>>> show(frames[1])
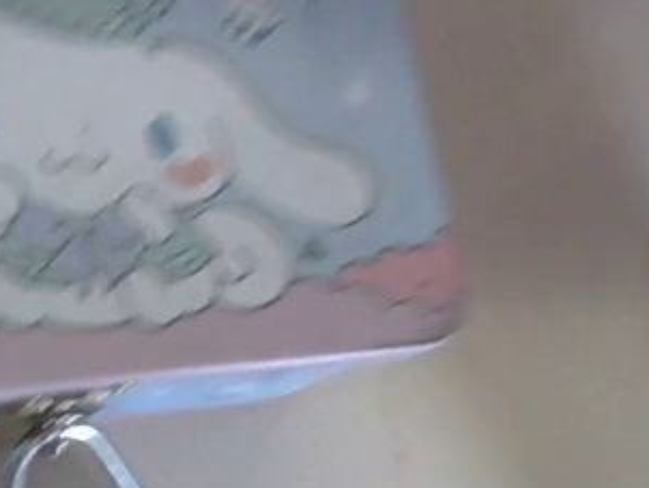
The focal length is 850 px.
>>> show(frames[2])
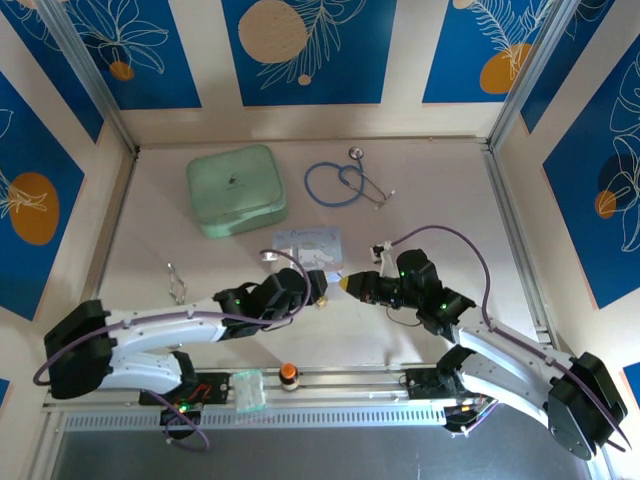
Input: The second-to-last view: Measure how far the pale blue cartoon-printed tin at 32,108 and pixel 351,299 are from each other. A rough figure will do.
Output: Approximately 7 centimetres.
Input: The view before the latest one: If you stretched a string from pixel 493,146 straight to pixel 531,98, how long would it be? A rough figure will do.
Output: Close to 4 centimetres.
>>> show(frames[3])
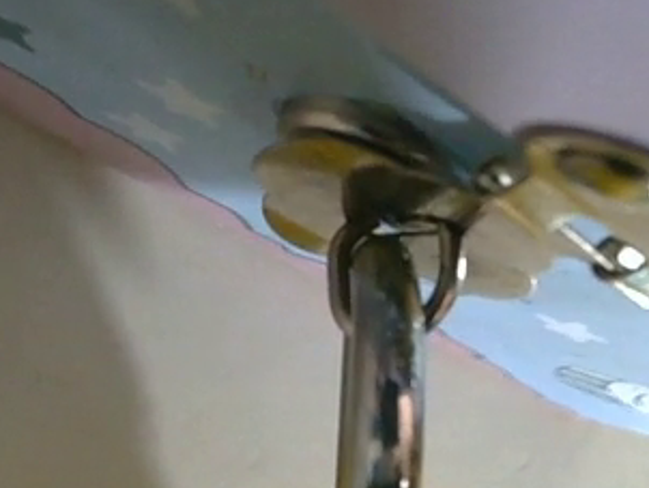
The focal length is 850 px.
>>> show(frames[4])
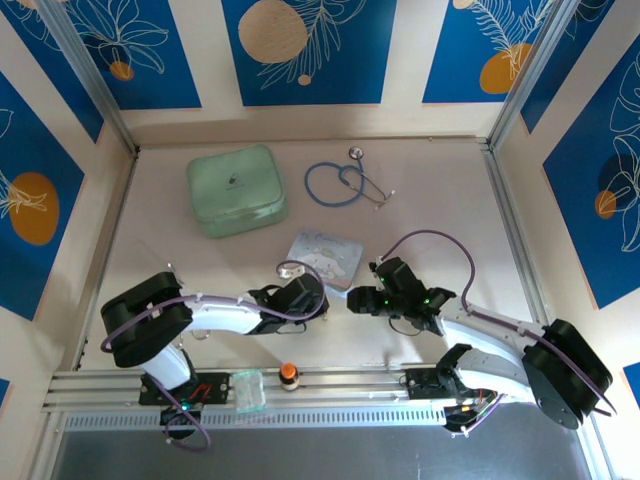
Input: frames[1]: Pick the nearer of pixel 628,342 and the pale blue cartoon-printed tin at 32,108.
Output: The pale blue cartoon-printed tin at 32,108, it seems.
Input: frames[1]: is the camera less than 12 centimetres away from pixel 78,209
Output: No.
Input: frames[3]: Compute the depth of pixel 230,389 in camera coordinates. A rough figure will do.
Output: That's 10 centimetres.
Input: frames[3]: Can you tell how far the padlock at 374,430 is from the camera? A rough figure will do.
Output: 6 centimetres.
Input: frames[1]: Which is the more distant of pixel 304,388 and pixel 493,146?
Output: My answer is pixel 493,146.
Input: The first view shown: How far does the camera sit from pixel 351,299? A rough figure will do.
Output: 17 centimetres from the camera.
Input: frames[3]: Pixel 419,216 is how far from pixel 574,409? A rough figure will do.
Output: They're about 8 centimetres apart.
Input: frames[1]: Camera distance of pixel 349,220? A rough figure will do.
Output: It's 18 centimetres away.
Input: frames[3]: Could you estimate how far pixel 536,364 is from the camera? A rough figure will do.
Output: That's 11 centimetres.
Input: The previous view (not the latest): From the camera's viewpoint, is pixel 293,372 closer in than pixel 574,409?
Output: Yes.
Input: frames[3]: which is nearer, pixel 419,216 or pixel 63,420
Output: Should be pixel 419,216.
